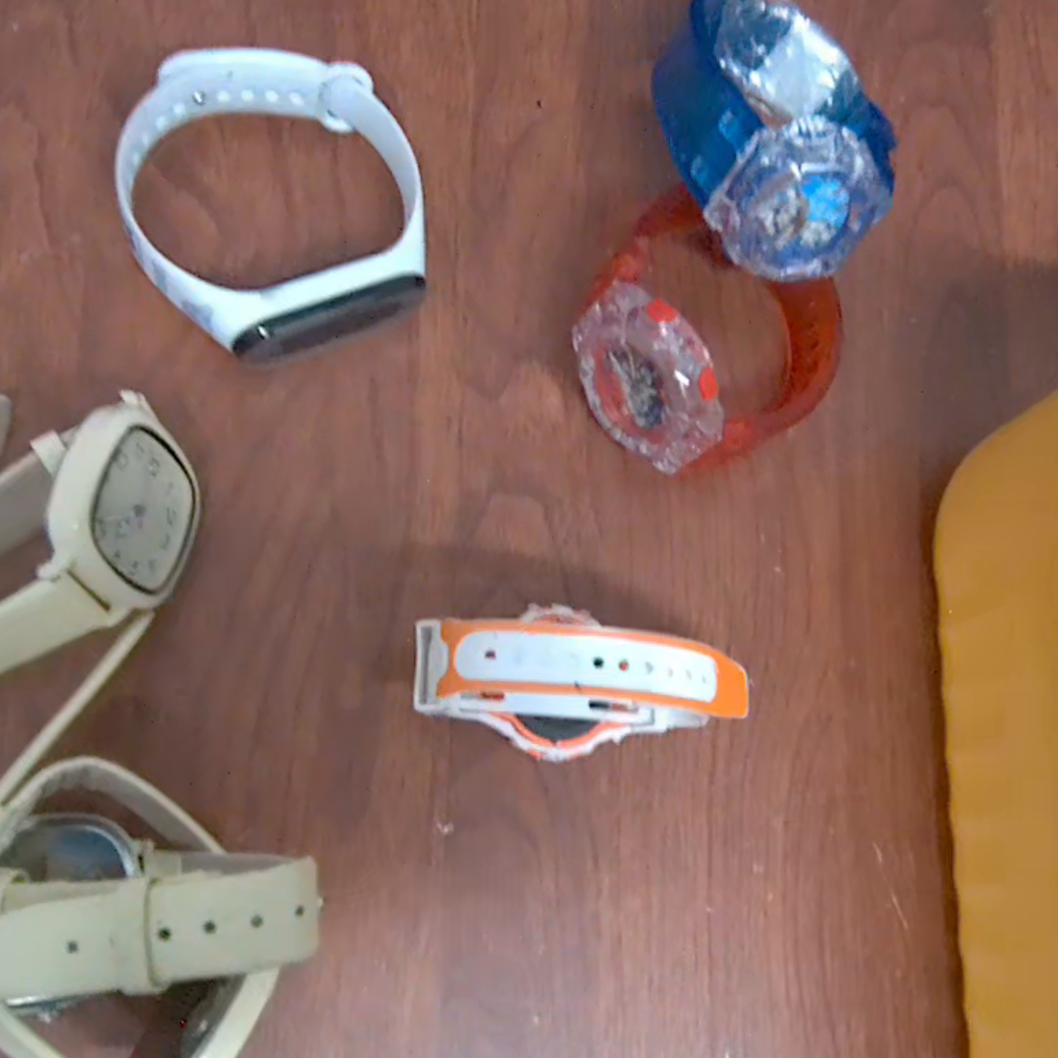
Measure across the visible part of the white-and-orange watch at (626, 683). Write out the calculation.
Actual span: about 7.4 cm
Edge pixels: (414, 683), (748, 683)
Span in pixels = 748 - 414 = 334 px
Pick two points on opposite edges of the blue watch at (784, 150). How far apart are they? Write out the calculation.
Actual span: about 6.9 cm
Edge pixels: (690, 2), (849, 252)
Span in pixels = sqrt((849 - 690)^2 + (252 - 2)^2) = 296 px
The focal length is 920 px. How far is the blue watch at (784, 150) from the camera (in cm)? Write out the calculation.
Depth = focal length * actual span / span in pixels = 920 * 6.9 / 296 = 21.4 cm
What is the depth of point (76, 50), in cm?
21.0
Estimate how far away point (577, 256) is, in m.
0.239
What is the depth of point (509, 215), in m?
0.235
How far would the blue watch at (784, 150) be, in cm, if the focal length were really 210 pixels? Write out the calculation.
Depth = focal length * actual span / span in pixels = 210 * 6.9 / 296 = 4.9 cm
